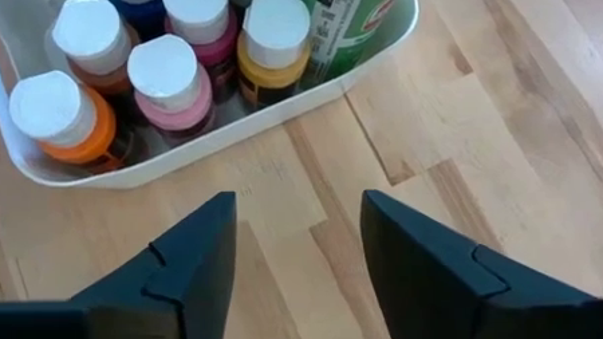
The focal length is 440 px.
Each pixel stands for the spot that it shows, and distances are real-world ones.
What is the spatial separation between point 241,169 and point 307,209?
4.6 centimetres

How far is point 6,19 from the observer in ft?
0.705

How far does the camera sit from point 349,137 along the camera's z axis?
276mm

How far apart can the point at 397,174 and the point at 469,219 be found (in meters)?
0.051

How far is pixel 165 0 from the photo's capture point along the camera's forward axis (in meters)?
0.169

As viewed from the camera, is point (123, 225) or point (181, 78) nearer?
point (181, 78)

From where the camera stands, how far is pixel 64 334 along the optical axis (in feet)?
0.110

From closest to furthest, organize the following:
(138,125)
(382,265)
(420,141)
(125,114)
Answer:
(382,265) < (125,114) < (138,125) < (420,141)

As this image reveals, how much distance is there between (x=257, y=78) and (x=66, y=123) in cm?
8.3

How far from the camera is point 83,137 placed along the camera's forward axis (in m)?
0.171

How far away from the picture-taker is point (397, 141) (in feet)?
0.916

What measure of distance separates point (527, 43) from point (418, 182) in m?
0.127

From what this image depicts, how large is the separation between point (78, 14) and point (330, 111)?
157mm

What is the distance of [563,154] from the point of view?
0.291 meters

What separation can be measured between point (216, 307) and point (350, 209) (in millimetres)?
192

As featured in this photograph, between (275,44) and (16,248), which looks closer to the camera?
(275,44)

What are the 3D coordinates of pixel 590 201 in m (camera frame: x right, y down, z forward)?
(0.179, 0.019, 0.287)

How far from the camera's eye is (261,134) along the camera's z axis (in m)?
0.269

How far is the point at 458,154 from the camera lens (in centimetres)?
28.2

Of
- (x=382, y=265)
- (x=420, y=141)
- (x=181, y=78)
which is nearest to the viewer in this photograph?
(x=382, y=265)

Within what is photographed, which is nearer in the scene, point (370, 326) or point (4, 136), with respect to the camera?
point (4, 136)

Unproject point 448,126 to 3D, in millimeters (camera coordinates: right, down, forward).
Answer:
(93, -28, 285)

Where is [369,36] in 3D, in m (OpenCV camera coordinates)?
(0.032, -0.063, 0.205)
